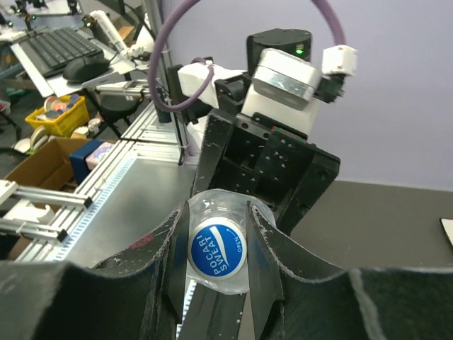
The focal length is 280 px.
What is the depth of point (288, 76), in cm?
18.1
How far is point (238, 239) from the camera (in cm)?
13.0
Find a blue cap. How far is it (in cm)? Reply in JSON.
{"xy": [217, 246], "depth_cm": 13.0}
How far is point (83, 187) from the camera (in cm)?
89.2
